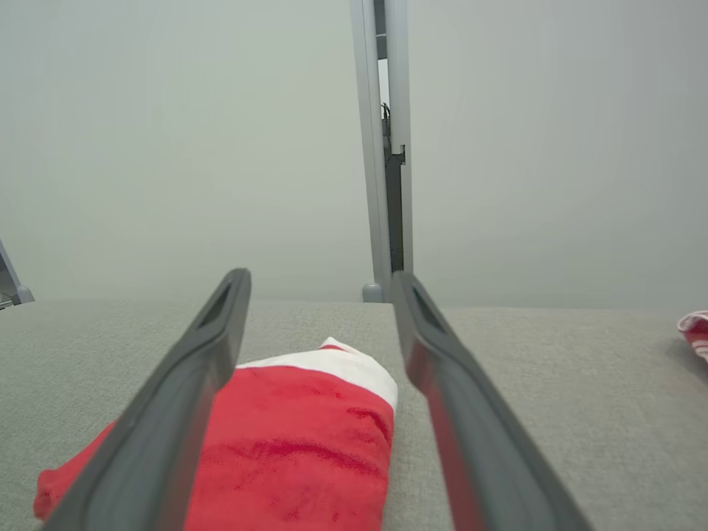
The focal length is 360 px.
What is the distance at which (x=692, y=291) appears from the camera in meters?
0.63

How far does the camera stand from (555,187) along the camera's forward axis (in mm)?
607

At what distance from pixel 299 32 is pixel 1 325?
62.8 cm

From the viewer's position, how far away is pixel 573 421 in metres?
0.24

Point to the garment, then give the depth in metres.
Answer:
(299, 443), 0.179 metres

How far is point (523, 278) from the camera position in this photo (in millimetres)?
681

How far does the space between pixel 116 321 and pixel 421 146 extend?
53.0cm

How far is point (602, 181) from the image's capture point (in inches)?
23.18

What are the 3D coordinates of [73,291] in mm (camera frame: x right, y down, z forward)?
(-767, 72, 924)

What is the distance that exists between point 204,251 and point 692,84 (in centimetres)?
88.2

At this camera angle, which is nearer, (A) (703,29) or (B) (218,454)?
(B) (218,454)

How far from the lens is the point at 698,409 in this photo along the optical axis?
247mm

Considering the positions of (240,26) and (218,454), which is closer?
(218,454)

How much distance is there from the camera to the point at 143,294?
876 millimetres

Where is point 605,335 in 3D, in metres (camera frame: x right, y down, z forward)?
(0.227, 0.063, 0.338)

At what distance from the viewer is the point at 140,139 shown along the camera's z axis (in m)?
0.71

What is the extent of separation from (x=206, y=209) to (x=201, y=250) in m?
0.10

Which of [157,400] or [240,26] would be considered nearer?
[157,400]
